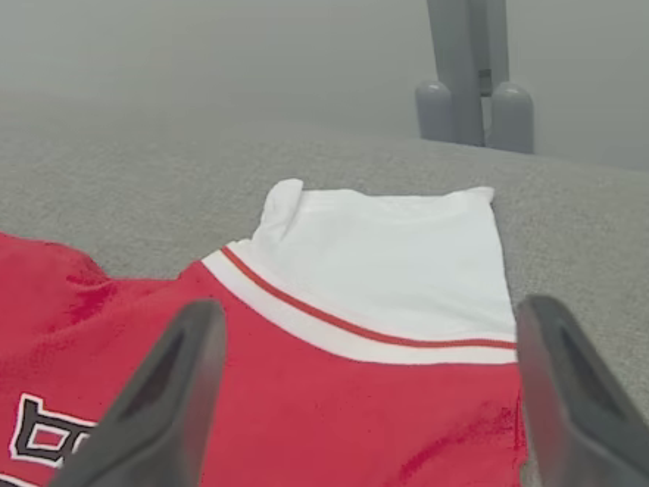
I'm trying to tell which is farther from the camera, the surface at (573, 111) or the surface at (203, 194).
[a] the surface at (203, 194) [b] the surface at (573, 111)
[b]
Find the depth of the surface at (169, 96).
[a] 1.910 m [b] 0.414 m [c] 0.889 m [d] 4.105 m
[c]
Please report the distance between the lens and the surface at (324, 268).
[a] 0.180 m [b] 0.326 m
[b]
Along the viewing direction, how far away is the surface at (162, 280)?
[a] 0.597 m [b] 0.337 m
[b]
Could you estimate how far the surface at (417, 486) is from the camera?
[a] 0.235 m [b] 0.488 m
[a]
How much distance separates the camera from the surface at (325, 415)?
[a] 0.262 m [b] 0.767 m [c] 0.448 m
[a]
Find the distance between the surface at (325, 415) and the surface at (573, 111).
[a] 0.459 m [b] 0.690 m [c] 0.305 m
[a]
